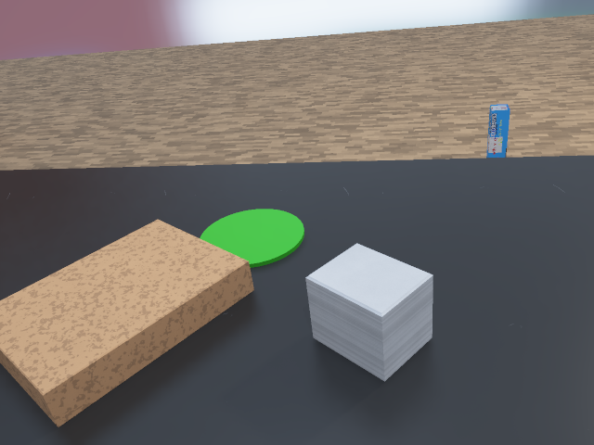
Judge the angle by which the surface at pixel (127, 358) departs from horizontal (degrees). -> 90 deg
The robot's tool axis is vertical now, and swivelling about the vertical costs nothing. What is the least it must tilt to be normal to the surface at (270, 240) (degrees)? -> 0 deg
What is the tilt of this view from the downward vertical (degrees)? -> 60 deg
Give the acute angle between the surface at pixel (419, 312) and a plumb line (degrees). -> 0 deg
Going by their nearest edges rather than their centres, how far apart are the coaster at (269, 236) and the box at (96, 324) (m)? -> 0.006 metres
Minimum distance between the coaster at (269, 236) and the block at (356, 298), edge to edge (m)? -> 0.096 metres
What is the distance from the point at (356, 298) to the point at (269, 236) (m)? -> 0.191 metres
